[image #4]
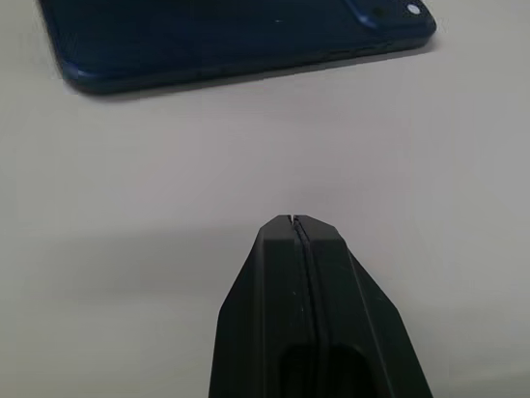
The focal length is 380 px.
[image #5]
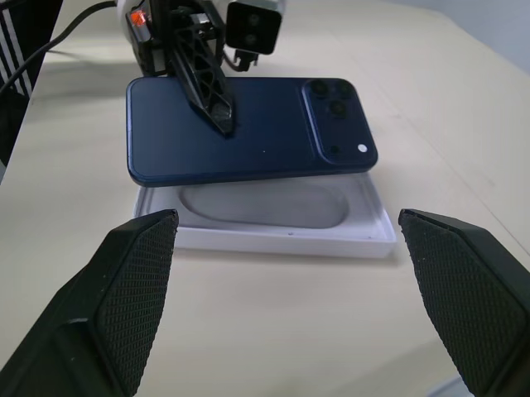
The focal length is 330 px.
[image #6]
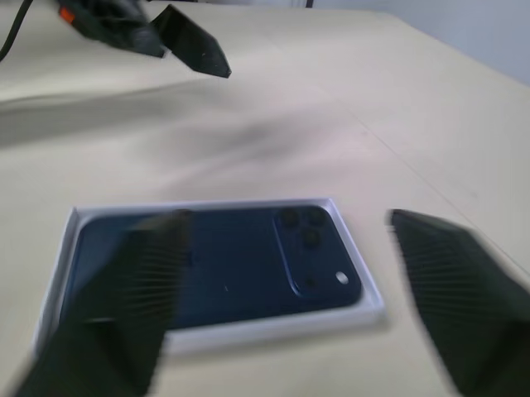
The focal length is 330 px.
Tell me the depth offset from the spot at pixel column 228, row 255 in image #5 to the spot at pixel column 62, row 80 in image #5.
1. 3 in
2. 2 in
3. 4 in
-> 3.
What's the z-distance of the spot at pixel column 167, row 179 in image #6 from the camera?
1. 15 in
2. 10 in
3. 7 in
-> 2.
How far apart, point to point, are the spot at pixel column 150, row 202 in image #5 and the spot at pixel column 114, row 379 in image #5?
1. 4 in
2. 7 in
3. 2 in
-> 2.
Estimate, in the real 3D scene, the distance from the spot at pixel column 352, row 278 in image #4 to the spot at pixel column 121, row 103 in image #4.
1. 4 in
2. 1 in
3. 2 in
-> 1.
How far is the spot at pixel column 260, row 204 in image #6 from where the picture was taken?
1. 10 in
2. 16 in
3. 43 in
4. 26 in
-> 1.
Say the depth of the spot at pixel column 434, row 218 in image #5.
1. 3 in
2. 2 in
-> 1.
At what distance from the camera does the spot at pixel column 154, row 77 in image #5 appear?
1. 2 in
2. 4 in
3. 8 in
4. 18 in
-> 3.
